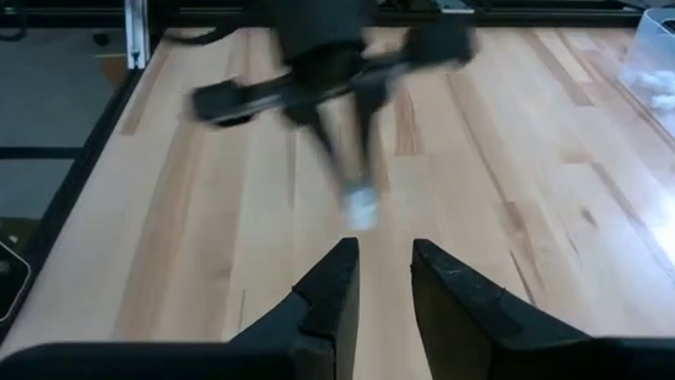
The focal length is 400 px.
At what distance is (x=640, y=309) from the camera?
0.280 m

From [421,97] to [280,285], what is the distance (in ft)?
0.925

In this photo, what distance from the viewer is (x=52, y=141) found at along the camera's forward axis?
5.454ft

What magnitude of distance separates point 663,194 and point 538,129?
0.429 ft

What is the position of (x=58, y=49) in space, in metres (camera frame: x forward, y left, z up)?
(2.187, 1.487, 0.749)

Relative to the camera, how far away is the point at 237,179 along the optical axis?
371 mm

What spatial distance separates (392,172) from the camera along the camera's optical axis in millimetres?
379

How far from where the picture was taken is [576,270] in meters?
0.303

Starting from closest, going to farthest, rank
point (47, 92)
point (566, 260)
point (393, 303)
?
point (393, 303), point (566, 260), point (47, 92)

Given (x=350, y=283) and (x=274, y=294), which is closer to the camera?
(x=350, y=283)

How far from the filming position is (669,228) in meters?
0.332

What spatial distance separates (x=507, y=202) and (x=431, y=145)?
0.097 meters

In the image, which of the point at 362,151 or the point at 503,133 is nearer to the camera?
the point at 362,151

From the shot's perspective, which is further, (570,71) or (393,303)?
(570,71)

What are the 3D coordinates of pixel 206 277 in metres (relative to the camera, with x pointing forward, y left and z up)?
(0.300, 0.097, -0.065)

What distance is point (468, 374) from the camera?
6.9cm

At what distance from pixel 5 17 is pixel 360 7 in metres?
0.604

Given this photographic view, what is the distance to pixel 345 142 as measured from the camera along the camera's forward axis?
0.358m

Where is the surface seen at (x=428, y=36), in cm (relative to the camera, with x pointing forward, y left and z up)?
(24.6, -5.7, 9.6)

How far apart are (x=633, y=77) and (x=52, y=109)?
211.4 centimetres

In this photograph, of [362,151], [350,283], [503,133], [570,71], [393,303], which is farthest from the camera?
[570,71]

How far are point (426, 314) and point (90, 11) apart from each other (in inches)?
26.14

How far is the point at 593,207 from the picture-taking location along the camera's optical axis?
349mm
